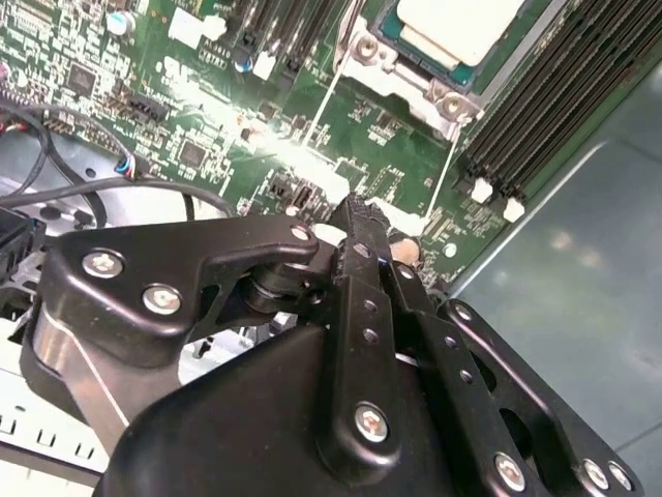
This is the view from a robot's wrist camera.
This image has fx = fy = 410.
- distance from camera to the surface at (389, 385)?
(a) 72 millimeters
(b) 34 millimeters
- a
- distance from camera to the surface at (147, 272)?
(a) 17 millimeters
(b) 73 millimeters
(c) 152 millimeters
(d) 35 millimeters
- b
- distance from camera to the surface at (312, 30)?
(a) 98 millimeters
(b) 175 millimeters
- b
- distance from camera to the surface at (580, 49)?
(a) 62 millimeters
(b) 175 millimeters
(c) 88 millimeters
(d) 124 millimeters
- b
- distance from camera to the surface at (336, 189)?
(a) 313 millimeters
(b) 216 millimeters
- b
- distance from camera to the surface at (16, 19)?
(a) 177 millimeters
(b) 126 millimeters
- a
